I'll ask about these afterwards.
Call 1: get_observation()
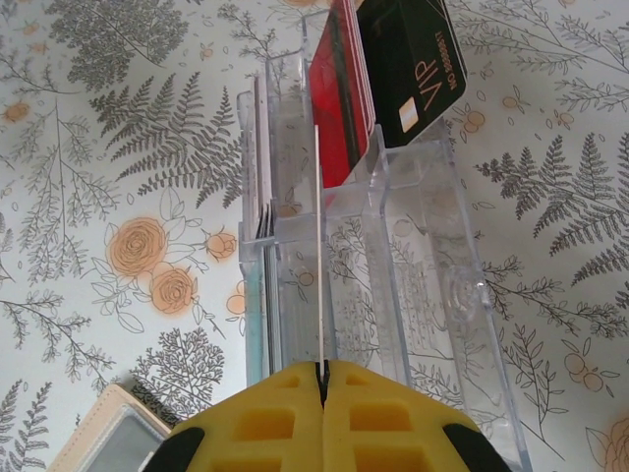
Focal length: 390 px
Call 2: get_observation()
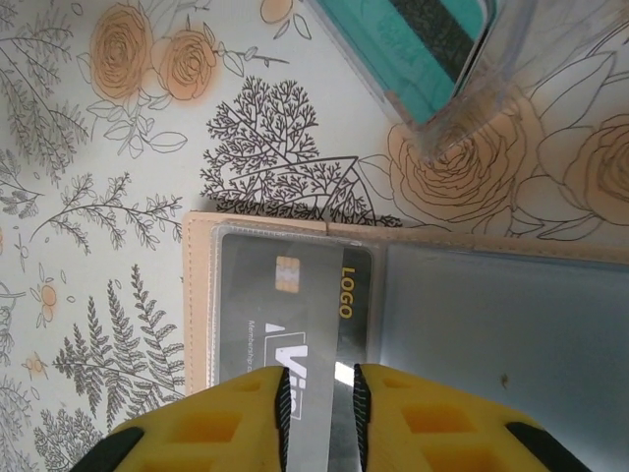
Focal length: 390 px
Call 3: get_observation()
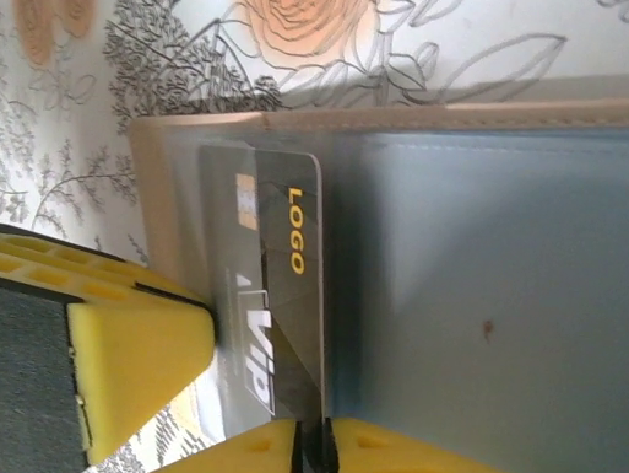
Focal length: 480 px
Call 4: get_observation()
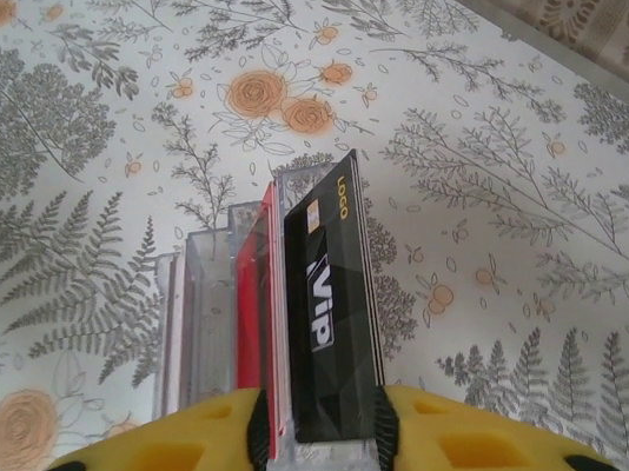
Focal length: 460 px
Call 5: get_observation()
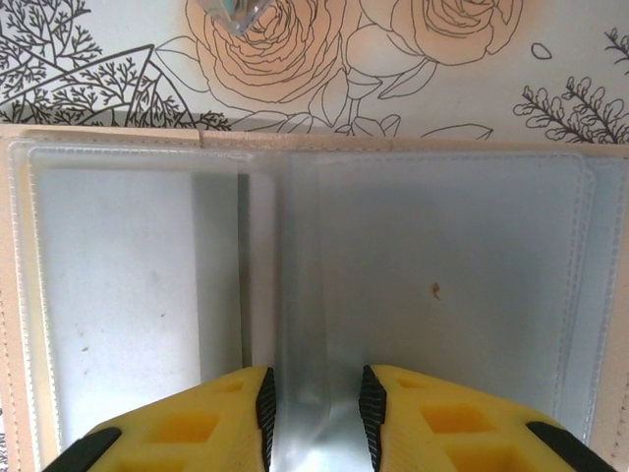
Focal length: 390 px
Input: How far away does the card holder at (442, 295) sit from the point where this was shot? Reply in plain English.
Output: From the viewpoint of this photo, the card holder at (442, 295) is 3 inches away.
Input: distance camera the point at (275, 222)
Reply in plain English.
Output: The point at (275, 222) has a depth from the camera of 3 inches.
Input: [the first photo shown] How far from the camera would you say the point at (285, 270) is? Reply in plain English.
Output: Looking through the camera, the point at (285, 270) is about 9 inches away.
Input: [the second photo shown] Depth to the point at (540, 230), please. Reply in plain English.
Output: From the lens, the point at (540, 230) is about 4 inches away.
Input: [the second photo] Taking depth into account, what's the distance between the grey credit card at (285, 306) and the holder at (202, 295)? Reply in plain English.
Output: The actual distance between the grey credit card at (285, 306) and the holder at (202, 295) is close to 2 inches.
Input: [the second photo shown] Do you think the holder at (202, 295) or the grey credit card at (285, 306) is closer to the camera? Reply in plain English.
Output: Of the holder at (202, 295) and the grey credit card at (285, 306), the one in front from the camera's view is the grey credit card.
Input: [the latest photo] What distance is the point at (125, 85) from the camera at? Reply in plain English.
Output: From where the picture was taken, the point at (125, 85) is about 4 inches away.
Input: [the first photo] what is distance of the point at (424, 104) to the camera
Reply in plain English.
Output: From where the picture was taken, the point at (424, 104) is about 5 inches away.
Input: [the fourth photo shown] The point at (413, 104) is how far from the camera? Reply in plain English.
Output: The point at (413, 104) is at a depth of 12 inches.
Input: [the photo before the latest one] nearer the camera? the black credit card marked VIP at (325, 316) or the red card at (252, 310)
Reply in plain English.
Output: Of the black credit card marked VIP at (325, 316) and the red card at (252, 310), the shallower in depth is the black credit card marked VIP.
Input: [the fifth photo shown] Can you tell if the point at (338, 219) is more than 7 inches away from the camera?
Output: nope
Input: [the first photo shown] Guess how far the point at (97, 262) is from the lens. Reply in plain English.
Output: The scene depth at the point at (97, 262) is 10 inches.
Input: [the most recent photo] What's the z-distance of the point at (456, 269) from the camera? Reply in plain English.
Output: The estimated depth of the point at (456, 269) from the camera is 3 inches.
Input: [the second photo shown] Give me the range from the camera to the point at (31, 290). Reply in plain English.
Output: The point at (31, 290) has a depth from the camera of 8 inches.
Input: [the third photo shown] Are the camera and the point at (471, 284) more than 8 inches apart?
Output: nope
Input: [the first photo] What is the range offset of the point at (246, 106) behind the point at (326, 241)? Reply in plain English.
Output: Measured from the camera, the point at (246, 106) sits behind the point at (326, 241) by 2 inches.
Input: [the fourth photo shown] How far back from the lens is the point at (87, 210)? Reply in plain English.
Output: The scene depth at the point at (87, 210) is 11 inches.
